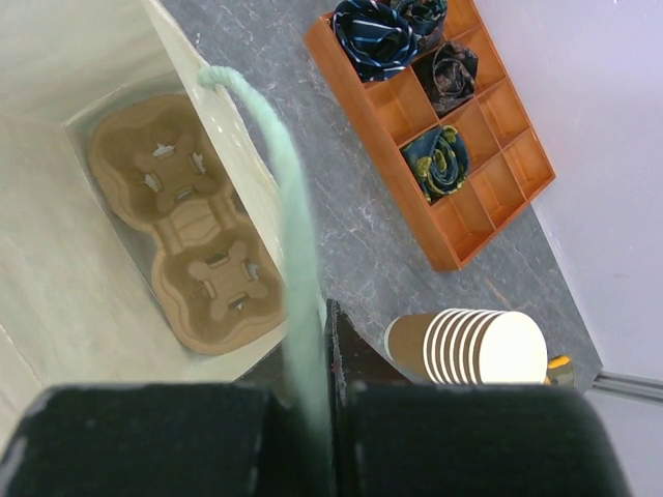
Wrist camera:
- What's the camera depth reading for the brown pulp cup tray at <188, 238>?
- The camera is 33.7 centimeters from the brown pulp cup tray at <188, 238>.
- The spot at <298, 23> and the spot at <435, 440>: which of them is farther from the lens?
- The spot at <298, 23> lies farther out.
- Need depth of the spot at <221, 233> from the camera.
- That's 34.4 centimeters.
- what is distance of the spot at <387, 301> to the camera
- That's 51.8 centimeters.
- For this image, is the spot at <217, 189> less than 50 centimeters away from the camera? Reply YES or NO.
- YES
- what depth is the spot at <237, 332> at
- 32.9 centimeters from the camera.
